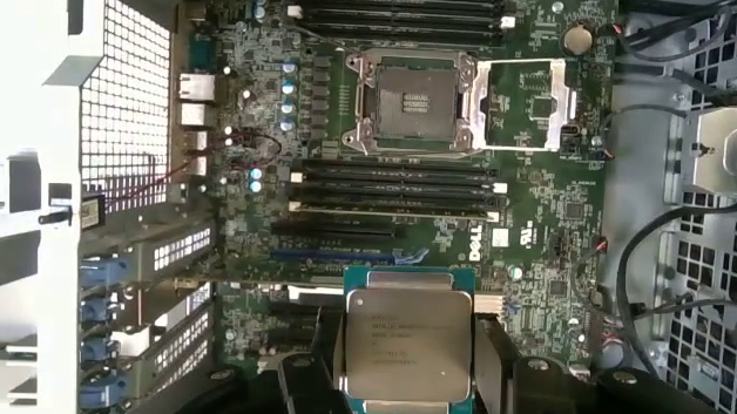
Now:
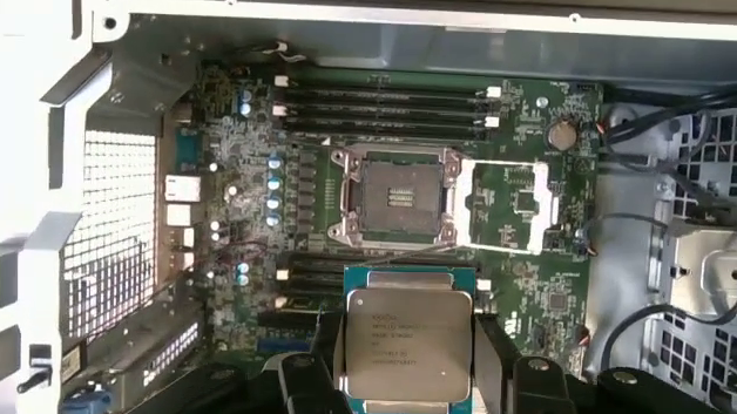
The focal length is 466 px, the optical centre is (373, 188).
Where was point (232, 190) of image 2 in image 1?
[246, 93]
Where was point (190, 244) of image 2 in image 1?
[203, 148]
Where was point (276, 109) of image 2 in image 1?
[291, 9]
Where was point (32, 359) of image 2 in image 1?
[51, 199]
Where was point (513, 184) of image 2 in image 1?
[528, 90]
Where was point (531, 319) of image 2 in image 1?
[546, 229]
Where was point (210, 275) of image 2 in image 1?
[223, 181]
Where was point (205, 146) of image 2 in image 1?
[219, 52]
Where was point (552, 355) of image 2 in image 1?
[567, 269]
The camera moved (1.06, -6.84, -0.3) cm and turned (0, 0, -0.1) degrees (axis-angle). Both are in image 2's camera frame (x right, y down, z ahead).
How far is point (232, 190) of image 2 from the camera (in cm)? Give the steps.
Match in image 1: (246, 93)
Lens distortion: small
Corrected for the turn = (246, 93) rotated by (0, 0, 0.1) degrees = (246, 93)
Disparity in y = 93 - 190 = -97 px
Pixels from centre = 93 - 188 = -95 px
Depth = (focal length * move down - pixels from centre * move ahead) / disparity = (466 * (-6.84) - (-95) * (-0.3)) / (-97) = (-3187.44 - 28.5) / (-97) = -3215.94 / (-97) = 33.2 cm
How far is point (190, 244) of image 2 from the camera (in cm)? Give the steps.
Match in image 1: (203, 148)
Lens distortion: small
Corrected for the turn = (203, 148) rotated by (0, 0, 0.1) degrees = (203, 148)
Disparity in y = 148 - 244 = -96 px
Pixels from centre = 148 - 188 = -40 px
Depth = (focal length * move down - pixels from centre * move ahead) / disparity = (466 * (-6.84) - (-40) * (-0.3)) / (-96) = (-3187.44 - 12) / (-96) = -3199.44 / (-96) = 33.3 cm
